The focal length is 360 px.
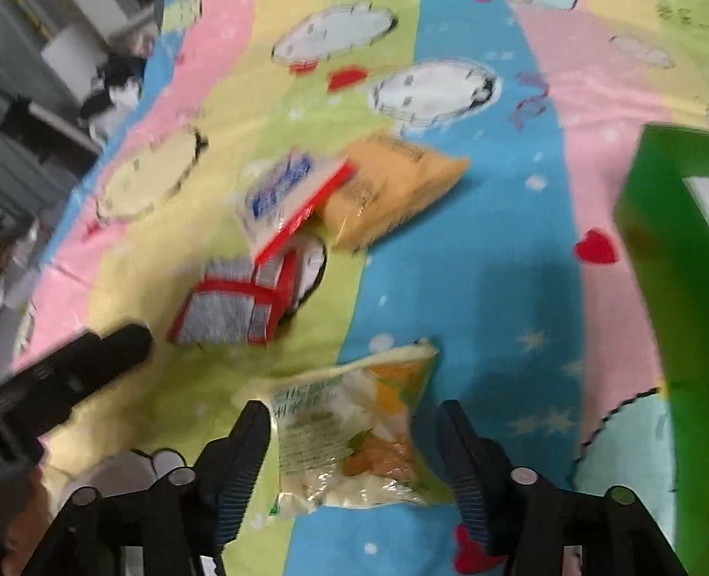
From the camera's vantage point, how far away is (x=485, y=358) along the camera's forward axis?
0.15 meters

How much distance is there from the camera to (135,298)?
0.24 m

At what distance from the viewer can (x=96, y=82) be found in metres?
0.48

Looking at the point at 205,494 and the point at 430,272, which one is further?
the point at 430,272

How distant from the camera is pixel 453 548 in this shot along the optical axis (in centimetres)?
11.4

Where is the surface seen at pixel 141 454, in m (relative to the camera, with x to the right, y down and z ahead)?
(-0.128, 0.096, 0.167)

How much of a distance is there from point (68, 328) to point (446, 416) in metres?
0.33

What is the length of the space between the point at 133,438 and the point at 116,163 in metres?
0.35

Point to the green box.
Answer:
(704, 358)

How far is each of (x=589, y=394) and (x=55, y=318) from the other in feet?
1.38

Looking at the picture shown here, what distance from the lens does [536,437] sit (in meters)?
0.13

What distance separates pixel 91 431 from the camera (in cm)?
19.1

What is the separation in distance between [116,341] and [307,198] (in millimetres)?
118

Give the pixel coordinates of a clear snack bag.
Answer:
(357, 434)

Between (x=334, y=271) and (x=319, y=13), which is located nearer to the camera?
(x=334, y=271)

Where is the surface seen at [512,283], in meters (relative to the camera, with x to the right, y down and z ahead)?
(0.080, -0.003, 0.168)

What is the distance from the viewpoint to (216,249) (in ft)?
0.79

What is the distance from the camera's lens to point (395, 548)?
4.77 inches

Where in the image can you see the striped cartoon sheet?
(478, 277)
